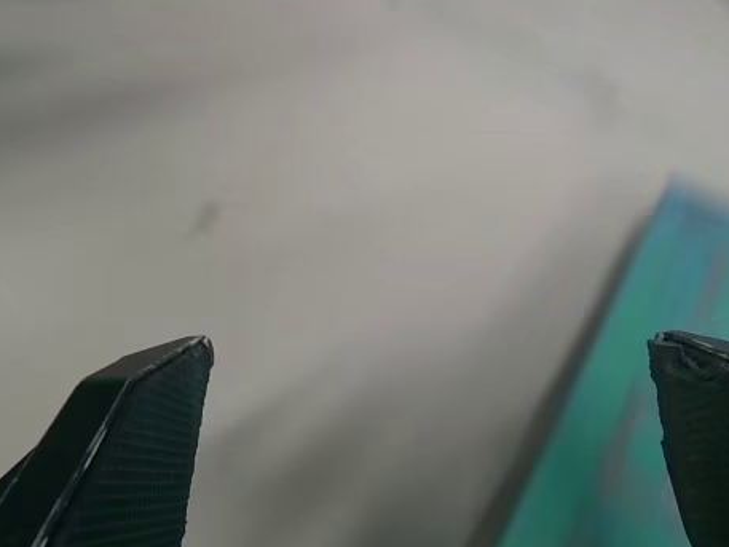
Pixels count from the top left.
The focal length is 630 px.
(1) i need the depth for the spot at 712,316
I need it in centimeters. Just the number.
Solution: 19.2
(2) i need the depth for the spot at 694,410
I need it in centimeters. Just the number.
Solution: 8.6
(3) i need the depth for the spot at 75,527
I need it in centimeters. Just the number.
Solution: 6.0
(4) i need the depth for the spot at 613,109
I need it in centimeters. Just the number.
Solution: 32.0
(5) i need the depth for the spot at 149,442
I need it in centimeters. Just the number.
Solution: 7.7
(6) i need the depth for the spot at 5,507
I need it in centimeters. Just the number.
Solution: 6.1
